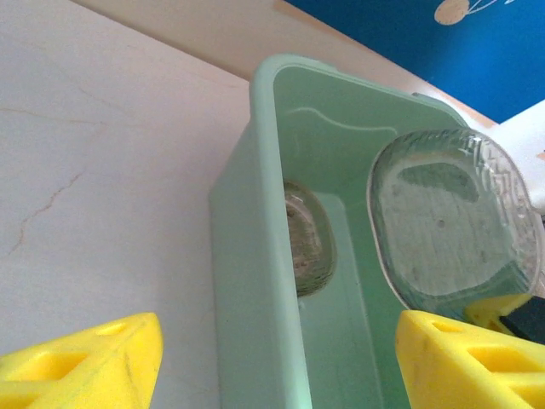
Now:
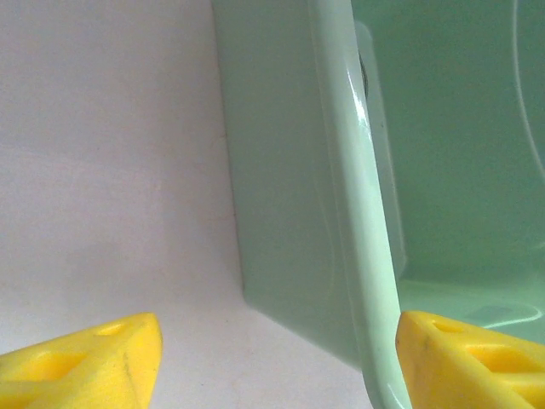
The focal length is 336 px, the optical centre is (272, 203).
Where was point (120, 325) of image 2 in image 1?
on the gripper
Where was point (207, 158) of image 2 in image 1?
[197, 332]
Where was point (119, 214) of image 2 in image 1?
hidden
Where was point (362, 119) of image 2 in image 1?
[301, 384]
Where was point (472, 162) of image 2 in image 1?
hidden
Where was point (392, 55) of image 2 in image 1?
[361, 225]
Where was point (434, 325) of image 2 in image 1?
on the gripper
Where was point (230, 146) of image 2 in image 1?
[218, 321]
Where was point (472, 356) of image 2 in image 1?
on the gripper
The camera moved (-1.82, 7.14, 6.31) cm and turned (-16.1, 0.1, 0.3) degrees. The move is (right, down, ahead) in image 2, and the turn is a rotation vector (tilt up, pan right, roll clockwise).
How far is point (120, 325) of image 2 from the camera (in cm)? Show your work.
Match in image 1: it moves with the camera, so can't triangulate
Depth ≈ 8.3 cm
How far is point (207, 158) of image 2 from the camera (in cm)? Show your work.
Match in image 1: (197, 332)
Lens distortion: small
Without the rotation = (197, 332) rotated by (16.1, -0.1, -0.3) degrees = (202, 232)
Parallax in y = 232 - 158 = 74 px
Pixels from centre = 232 - 203 = 29 px
Depth = (focal length · move down - pixels from centre · move ahead) / parallax = (336 · 7.14 - 29 · 6.31) / 74 = (2399.04 - 182.99) / 74 = 2216.05 / 74 = 29.9 cm
